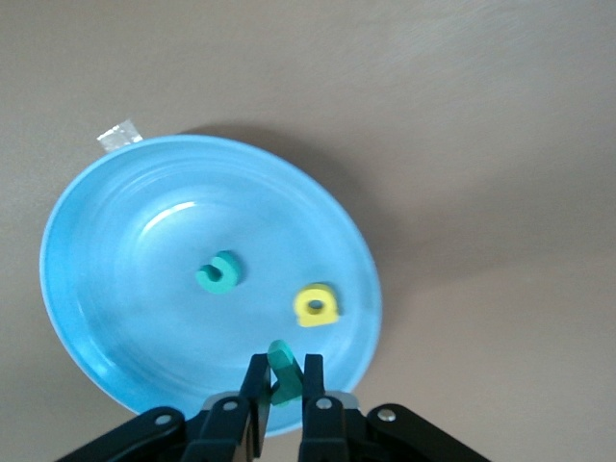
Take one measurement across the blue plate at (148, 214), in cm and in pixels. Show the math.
Actual size ≈ 19.0 cm
Edge pixels: (44, 299), (365, 245)
Apparent size = √((365 - 44)² + (299 - 245)²) = 326 px
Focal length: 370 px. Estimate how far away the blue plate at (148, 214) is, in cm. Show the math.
Depth = focal length · actual size / apparent size = 370 · 19.0 / 326 = 21.6 cm
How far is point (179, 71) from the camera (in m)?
0.195
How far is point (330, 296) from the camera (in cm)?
22.2
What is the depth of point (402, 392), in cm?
25.4
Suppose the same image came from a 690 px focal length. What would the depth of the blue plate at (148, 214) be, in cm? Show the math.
Depth = focal length · actual size / apparent size = 690 · 19.0 / 326 = 40.2 cm
